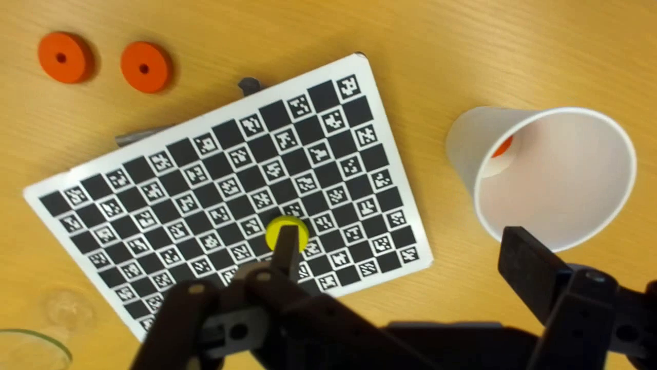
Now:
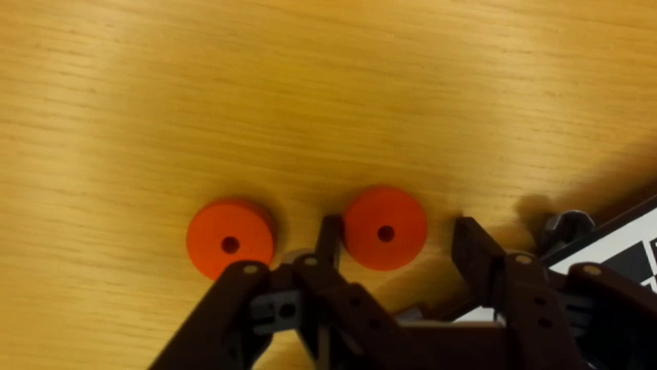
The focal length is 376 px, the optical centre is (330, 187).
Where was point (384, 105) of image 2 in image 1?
out of view
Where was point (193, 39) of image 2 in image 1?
out of view
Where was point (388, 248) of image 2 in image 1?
[145, 78]
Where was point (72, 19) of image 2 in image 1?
out of view
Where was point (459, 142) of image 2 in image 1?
[197, 26]
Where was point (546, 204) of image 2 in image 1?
[250, 75]
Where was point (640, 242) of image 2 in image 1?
[281, 101]
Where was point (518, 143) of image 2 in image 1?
[232, 34]
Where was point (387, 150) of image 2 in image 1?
[156, 23]
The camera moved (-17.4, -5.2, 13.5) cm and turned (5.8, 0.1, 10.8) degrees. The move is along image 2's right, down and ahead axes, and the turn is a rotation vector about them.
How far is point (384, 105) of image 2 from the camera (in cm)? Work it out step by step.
Match in image 1: out of view, so can't triangulate
Estimated depth ~ 15.4 cm
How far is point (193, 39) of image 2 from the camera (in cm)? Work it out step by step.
Match in image 1: out of view, so can't triangulate
Estimated depth ~ 14.4 cm
